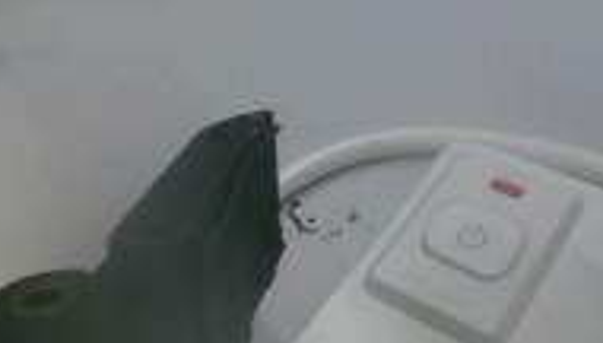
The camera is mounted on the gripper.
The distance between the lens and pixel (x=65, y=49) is 253 millimeters.
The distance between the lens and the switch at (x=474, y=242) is 129 millimeters.
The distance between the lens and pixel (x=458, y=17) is 217 millimeters.
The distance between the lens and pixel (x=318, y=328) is 128 millimeters.
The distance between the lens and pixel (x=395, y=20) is 223 millimeters.
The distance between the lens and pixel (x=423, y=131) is 179 millimeters.
